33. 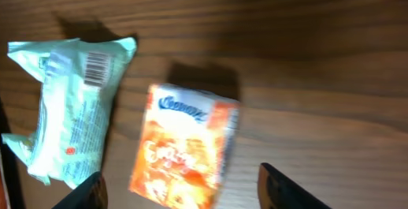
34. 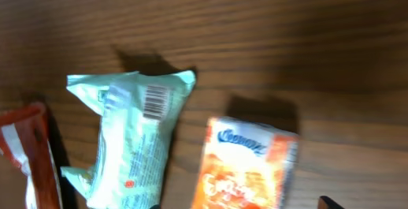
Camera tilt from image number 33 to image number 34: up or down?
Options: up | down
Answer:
up
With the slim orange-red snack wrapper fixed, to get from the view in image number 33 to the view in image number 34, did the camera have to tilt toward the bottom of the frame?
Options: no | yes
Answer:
no
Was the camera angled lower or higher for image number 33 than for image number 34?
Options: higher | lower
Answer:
lower
